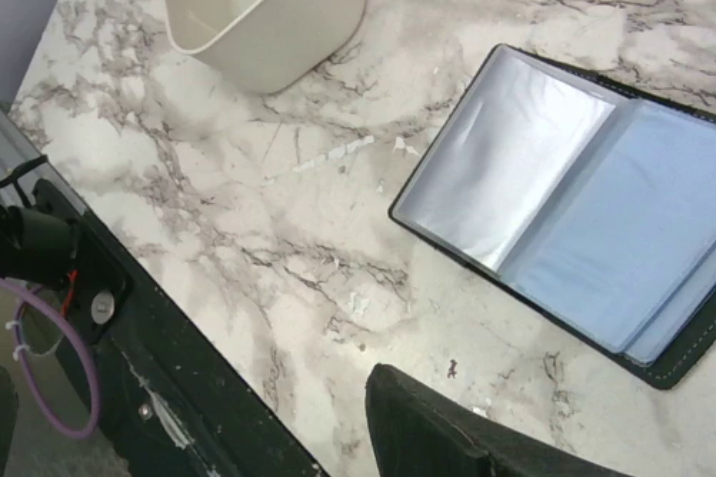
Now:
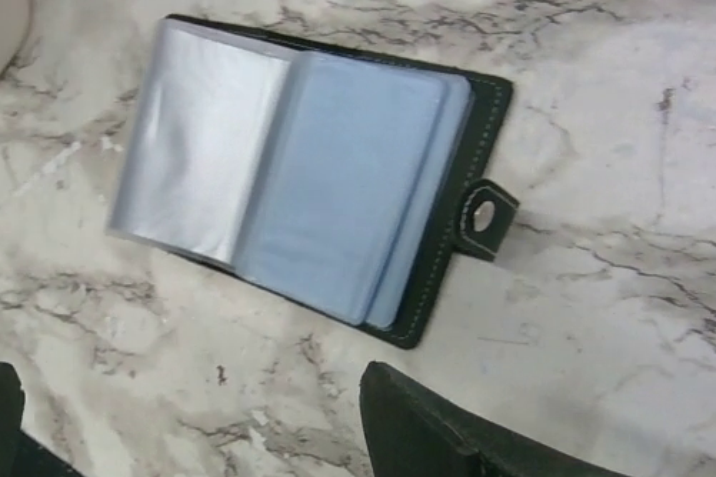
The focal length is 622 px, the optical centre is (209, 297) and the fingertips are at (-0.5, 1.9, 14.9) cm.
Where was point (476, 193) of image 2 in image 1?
out of view
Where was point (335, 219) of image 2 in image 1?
[622, 253]
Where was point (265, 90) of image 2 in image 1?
[582, 126]
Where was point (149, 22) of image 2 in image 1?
[476, 46]
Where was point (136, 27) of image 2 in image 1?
[461, 49]
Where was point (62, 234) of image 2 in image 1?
[330, 212]
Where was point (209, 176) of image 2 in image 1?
[501, 189]
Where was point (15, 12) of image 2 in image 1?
[349, 16]
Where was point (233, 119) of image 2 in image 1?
[542, 145]
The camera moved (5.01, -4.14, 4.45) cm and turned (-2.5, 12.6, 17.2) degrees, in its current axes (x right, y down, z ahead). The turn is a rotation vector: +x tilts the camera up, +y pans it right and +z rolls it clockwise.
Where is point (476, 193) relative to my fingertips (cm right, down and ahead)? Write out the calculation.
Same point in image 1: out of view, so can't triangulate
Depth by eye ≈ 20.7 cm
Right of the camera = (x − centre x) × depth ÷ focal length = (476 − 209) × 20.7 ÷ 622 = 8.9 cm
Down from the camera = (y − centre y) × depth ÷ focal length = (193 − 297) × 20.7 ÷ 622 = -3.5 cm
From the fingertips = (right, down, depth) − fingertips = (8.9, -3.5, 20.7) − (-0.5, 1.9, 14.9) = (9.4, -5.4, 5.8) cm
Between the fingers? no
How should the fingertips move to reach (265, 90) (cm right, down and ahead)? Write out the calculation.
Same point in image 1: (582, 126)
Lens distortion: small
Without the rotation = (582, 126) rotated by (2.5, -12.6, -17.2) degrees = (358, 37)
Shift in x = 358 − 265 = 93 px
Pixels from centre = 358 − 209 = 149 px
Depth = (focal length × move right − pixels from centre × move ahead) ÷ shift = (622 × 5.01 − 149 × 4.45) ÷ 93 = (3116.22 − 663.05) ÷ 93 = 2453.17 ÷ 93 = 26.4 cm
Right of the camera = (x − centre x) × depth ÷ focal length = (265 − 209) × 26.4 ÷ 622 = 2.4 cm
Down from the camera = (y − centre y) × depth ÷ focal length = (90 − 297) × 26.4 ÷ 622 = -8.8 cm
From the fingertips = (right, down, depth) − fingertips = (2.4, -8.8, 26.4) − (-0.5, 1.9, 14.9) = (2.9, -10.7, 11.5) cm
Between the fingers? no
